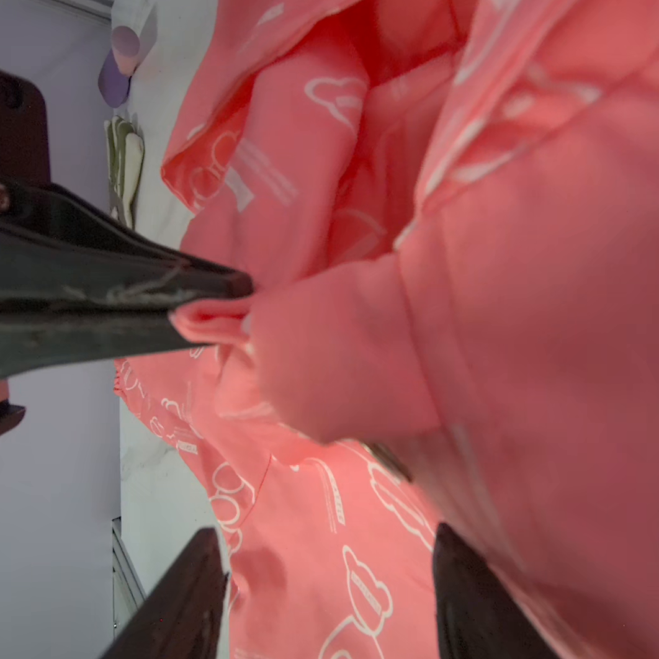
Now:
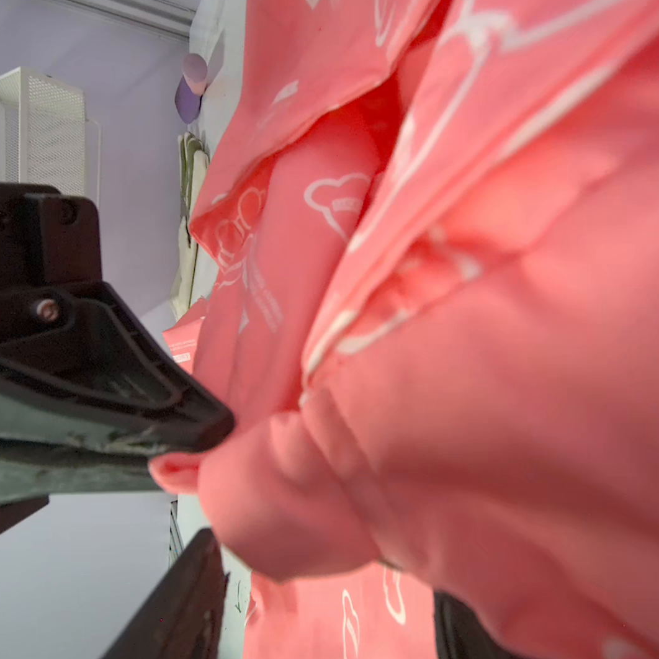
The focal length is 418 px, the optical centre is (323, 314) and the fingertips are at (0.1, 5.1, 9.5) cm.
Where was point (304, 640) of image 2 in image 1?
[300, 609]
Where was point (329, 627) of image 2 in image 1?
[329, 587]
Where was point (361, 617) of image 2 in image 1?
[369, 560]
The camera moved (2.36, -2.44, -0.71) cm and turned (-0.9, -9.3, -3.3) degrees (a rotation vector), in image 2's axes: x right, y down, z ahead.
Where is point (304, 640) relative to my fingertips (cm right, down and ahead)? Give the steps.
Same point in image 1: (300, 609)
Lens distortion: small
With the camera's turn undone = (300, 609) rotated by (0.9, 9.3, 3.3) degrees = (351, 600)
Parallax in x = 351 − 304 = 47 px
Pixels from centre = 351 − 323 = 28 px
Depth = (focal length × move right − pixels from centre × move ahead) ÷ parallax = (418 × 2.36 − 28 × (-0.71)) ÷ 47 = (986.48 − (-19.88)) ÷ 47 = 1006.36 ÷ 47 = 21.4 cm
Right of the camera ≈ -1.0 cm
Down from the camera ≈ 15.6 cm
Offset = (right, down, depth) − fingertips = (-1.0, 15.6, 21.4) − (0.1, 5.1, 9.5) = (-1.1, 10.5, 11.9) cm
Between the fingers? no
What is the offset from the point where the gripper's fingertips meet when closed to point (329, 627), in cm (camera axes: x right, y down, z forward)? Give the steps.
Same point in image 1: (329, 587)
Lens distortion: small
With the camera's turn undone = (329, 587) rotated by (0.9, 9.3, 3.3) degrees = (381, 583)
Parallax in x = 381 − 329 = 52 px
Pixels from centre = 381 − 323 = 58 px
Depth = (focal length × move right − pixels from centre × move ahead) ÷ parallax = (418 × 2.36 − 58 × (-0.71)) ÷ 52 = (986.48 − (-41.18)) ÷ 52 = 1027.66 ÷ 52 = 19.8 cm
Right of the camera ≈ 0.3 cm
Down from the camera ≈ 13.9 cm
Offset = (right, down, depth) − fingertips = (0.3, 13.9, 19.8) − (0.1, 5.1, 9.5) = (0.2, 8.8, 10.3) cm
Between the fingers? no
